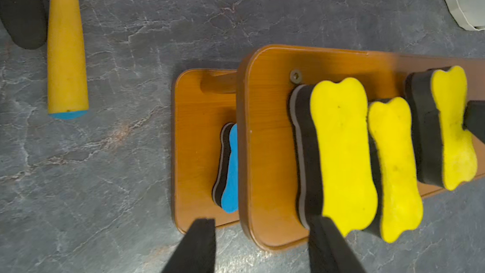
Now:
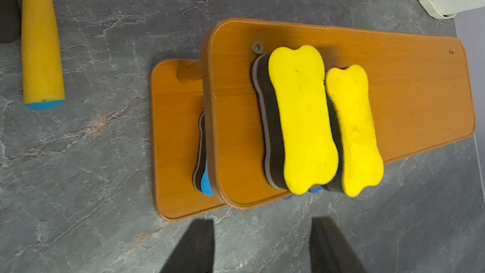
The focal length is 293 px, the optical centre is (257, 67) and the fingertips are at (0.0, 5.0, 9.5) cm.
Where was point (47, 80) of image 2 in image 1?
[72, 89]
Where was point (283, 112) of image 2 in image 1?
[324, 152]
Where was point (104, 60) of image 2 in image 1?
[128, 67]
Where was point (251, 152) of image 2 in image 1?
[285, 190]
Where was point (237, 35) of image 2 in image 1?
[275, 63]
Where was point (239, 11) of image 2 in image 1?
[265, 19]
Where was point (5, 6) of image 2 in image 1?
[32, 10]
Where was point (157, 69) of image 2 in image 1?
[181, 78]
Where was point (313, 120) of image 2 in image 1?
[353, 160]
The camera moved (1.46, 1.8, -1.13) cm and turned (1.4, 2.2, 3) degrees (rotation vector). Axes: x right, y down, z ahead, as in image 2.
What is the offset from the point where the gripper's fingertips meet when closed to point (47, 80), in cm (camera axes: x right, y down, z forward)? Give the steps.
Same point in image 1: (72, 89)
Lens distortion: small
With the camera's turn undone = (72, 89) rotated by (-1.4, -2.2, -3) degrees = (57, 107)
Parallax in y = 107 - 80 = 27 px
Pixels from centre = 107 - 67 = 40 px
Depth = (focal length * move down - pixels from centre * move ahead) / parallax = (293 * 1.8 - 40 * (-1.13)) / 27 = (527.4 - (-45.2)) / 27 = 572.6 / 27 = 21.2 cm
Right of the camera = (x - centre x) * depth / focal length = (47 - 257) * 21.2 / 293 = -15.2 cm
Down from the camera = (y - centre y) * depth / focal length = (80 - 67) * 21.2 / 293 = 0.9 cm
From the fingertips = (right, down, depth) - fingertips = (-15.2, 0.9, 21.2) - (0.0, 5.0, 9.5) = (-15.2, -4.1, 11.7) cm
Would the fingertips close on that exact spot? no
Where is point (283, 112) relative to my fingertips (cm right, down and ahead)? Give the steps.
Same point in image 1: (324, 152)
Lens distortion: small
With the camera's turn undone = (324, 152) rotated by (-1.4, -2.2, -3) degrees = (317, 156)
Parallax in y = 156 - 112 = 44 px
Pixels from centre = 156 - 67 = 89 px
Depth = (focal length * move down - pixels from centre * move ahead) / parallax = (293 * 1.8 - 89 * (-1.13)) / 44 = (527.4 - (-100.57)) / 44 = 627.97 / 44 = 14.3 cm
Right of the camera: about 1.3 cm
Down from the camera: about 2.0 cm
From the fingertips = (right, down, depth) - fingertips = (1.3, 2.0, 14.3) - (0.0, 5.0, 9.5) = (1.3, -3.0, 4.8) cm
Would the fingertips close on that exact spot? no
